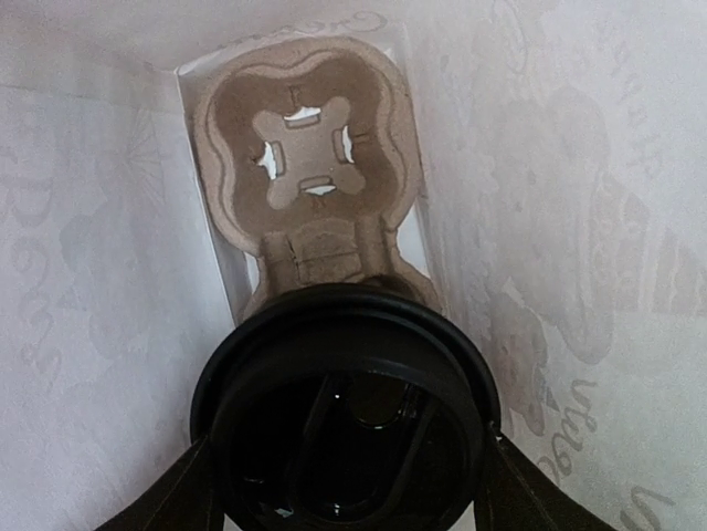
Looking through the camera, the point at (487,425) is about 91 millimeters away.
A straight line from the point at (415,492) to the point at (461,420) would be 27 millimeters long.
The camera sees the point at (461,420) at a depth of 80 millimeters.
